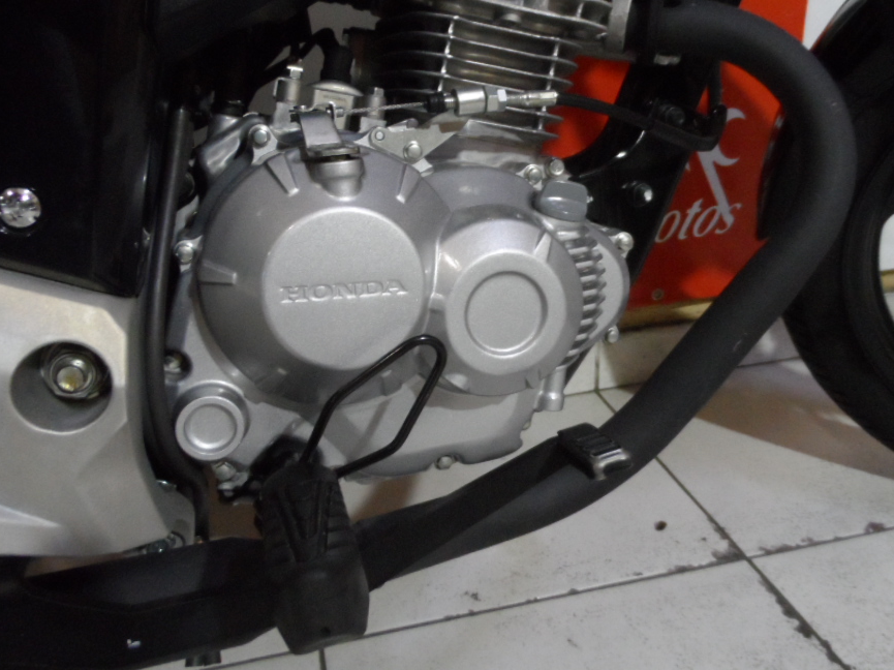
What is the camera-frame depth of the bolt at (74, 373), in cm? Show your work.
Edge pixels: (40, 373), (107, 373)
True size parallel to the image plane ≈ 3.5 cm
Size in pixels = 107 - 40 = 67 px
Focal length ≈ 730 px
Depth = focal length · true size / size in pixels = 730 · 3.5 / 67 = 38.1 cm
